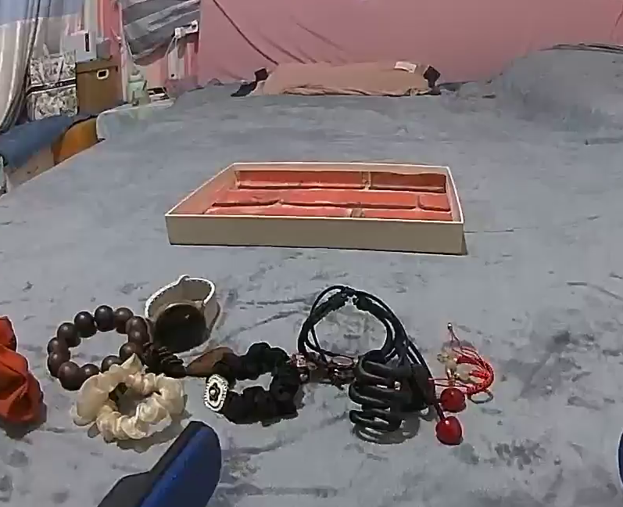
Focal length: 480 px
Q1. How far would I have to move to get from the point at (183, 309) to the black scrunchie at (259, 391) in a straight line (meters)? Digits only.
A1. 0.110

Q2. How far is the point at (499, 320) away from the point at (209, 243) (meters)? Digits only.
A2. 0.319

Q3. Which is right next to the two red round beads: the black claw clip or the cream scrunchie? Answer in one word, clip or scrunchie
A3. Clip

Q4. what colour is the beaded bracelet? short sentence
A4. The beaded bracelet is dark brown.

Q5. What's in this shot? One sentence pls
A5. A shallow white-sided tray with a reddish interior sits on a grey blanket, with a row of hair accessories and bracelets laid out in front of it.

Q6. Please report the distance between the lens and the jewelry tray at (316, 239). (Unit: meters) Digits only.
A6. 0.507

